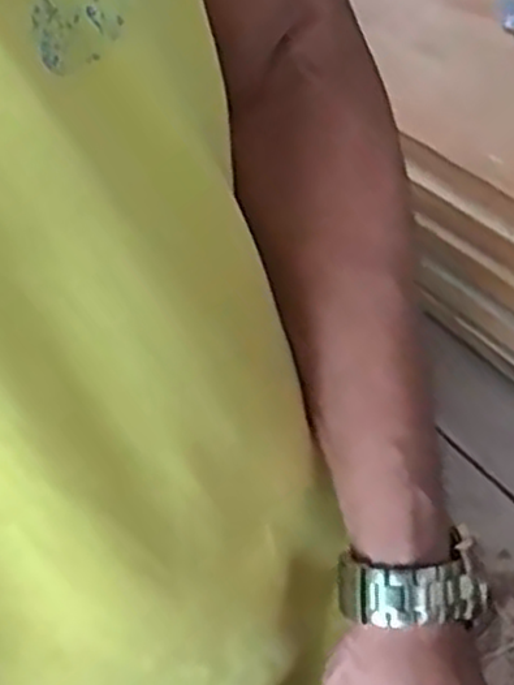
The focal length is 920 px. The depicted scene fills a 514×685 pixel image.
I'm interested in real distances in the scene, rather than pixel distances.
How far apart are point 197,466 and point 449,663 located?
144mm

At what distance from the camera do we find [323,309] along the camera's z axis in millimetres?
380

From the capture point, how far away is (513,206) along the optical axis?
4.207 feet

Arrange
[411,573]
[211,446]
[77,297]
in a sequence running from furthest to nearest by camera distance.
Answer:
[411,573] → [211,446] → [77,297]

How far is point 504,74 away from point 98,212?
1.30 meters

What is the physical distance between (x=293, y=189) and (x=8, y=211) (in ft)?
0.59

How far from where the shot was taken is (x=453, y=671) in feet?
1.22

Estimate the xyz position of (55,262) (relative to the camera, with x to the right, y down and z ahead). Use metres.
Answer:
(-0.051, -0.020, 0.237)

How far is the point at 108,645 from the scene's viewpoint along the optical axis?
325 mm

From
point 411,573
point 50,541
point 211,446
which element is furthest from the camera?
point 411,573

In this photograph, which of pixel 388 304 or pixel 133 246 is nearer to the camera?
pixel 133 246

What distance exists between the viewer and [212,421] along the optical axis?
1.025 feet

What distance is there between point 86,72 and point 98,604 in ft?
0.56

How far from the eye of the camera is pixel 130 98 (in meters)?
0.25

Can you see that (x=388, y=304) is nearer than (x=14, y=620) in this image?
No

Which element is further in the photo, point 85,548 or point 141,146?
point 85,548

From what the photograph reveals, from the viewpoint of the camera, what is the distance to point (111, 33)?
0.24 meters

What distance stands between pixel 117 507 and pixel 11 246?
0.326 feet

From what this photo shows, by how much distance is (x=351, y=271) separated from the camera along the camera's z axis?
14.90 inches

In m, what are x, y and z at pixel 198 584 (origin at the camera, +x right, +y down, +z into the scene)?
(-0.021, 0.086, 0.333)

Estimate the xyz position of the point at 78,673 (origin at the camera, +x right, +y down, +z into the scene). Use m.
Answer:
(-0.062, 0.115, 0.326)

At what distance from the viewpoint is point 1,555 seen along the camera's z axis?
272 mm

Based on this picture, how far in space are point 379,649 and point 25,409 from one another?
7.57 inches
